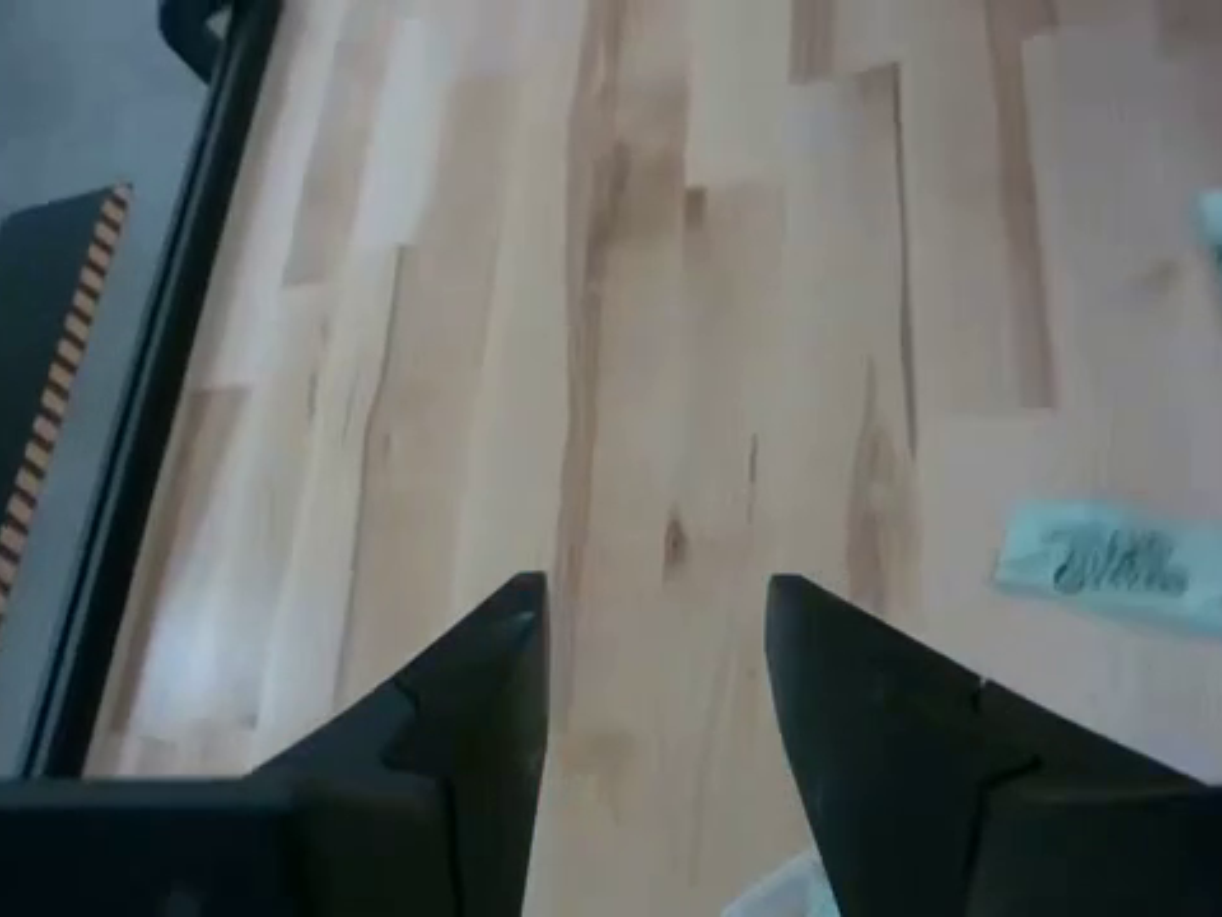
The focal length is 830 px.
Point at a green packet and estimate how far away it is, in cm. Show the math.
Location: (1151, 571)
Endpoints: (1115, 616), (1132, 513)
Apparent size = √((1132 − 1115)² + (616 − 513)²) = 104 px
Physical size ≈ 3.1 cm
Distance = focal length × physical size ÷ apparent size = 830 × 3.1 ÷ 104 = 24.7 cm
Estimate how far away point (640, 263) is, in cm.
34.7
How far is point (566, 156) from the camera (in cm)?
38.3
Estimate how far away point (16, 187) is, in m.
2.395
